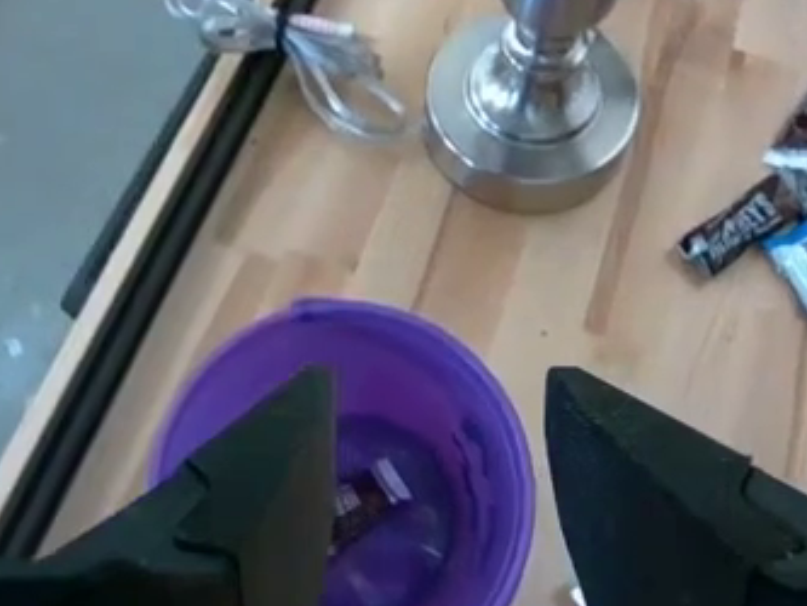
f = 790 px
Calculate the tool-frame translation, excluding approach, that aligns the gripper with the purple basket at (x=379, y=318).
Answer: left: 0.008 meters / down: 0.078 meters
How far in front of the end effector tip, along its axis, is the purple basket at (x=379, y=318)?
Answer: 0.201 meters
